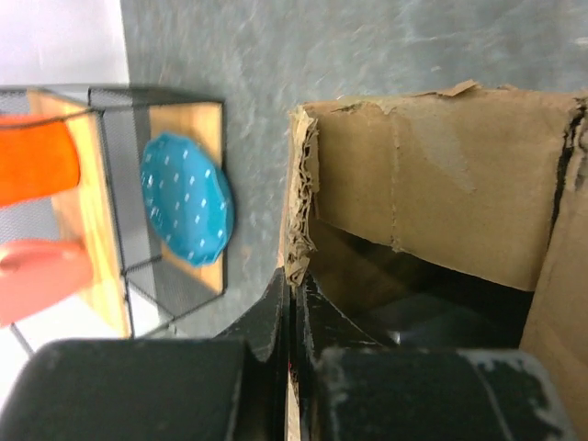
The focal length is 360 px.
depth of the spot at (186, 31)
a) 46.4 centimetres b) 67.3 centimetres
a)
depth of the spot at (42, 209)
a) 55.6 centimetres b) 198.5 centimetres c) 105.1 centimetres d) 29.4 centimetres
a)
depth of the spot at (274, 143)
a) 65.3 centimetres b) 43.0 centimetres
b)
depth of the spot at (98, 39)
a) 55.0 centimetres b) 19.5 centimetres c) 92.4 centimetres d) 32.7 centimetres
a)
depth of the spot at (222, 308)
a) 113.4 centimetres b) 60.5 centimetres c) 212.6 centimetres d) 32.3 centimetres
b)
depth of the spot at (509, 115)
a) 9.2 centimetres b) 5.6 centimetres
a)
